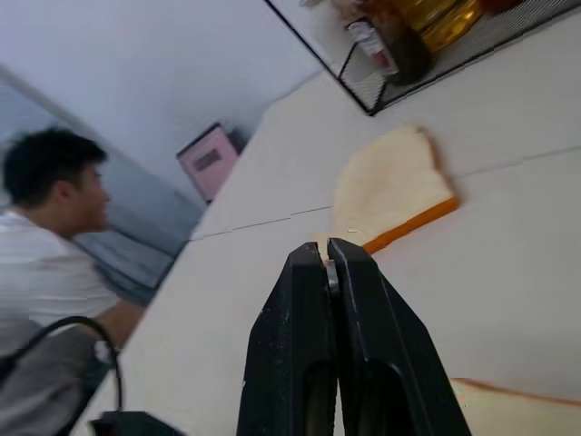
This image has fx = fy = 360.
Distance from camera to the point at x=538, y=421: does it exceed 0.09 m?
yes
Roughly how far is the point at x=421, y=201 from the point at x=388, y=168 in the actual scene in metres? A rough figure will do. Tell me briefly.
Straight line: 0.06 m.
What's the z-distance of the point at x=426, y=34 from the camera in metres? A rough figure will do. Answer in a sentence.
The camera is 0.39 m from the point at x=426, y=34.
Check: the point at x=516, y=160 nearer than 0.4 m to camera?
yes
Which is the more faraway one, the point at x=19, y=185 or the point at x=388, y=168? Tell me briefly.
The point at x=19, y=185.
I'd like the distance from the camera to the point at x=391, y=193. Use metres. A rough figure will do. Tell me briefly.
Estimated at 0.29 m.
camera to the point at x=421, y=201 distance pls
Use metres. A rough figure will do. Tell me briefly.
0.26 m or so.
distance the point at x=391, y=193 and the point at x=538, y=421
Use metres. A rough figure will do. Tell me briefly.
Straight line: 0.18 m.
